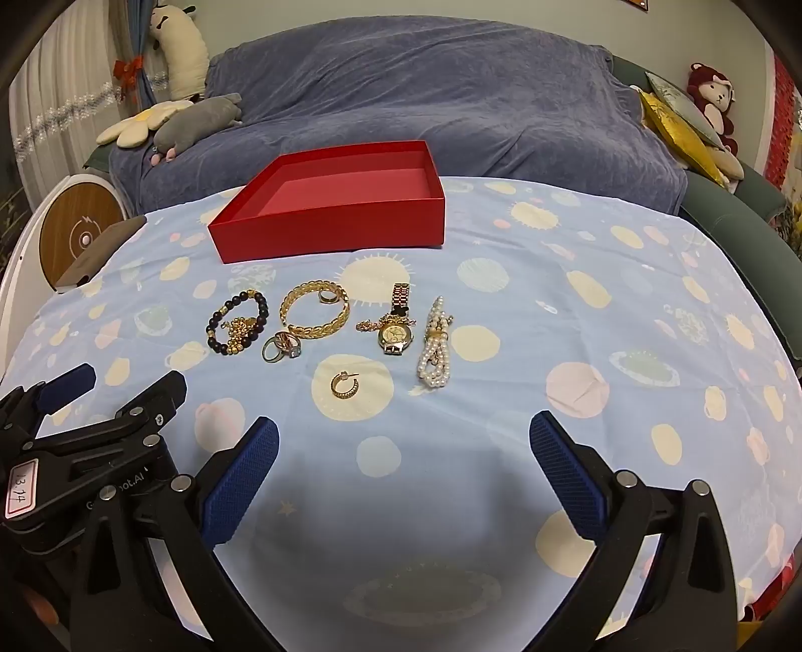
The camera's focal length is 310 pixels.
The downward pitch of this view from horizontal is 48°.
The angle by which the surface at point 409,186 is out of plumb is 88°.
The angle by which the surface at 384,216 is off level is 90°.
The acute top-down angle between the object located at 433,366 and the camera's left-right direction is 78°.
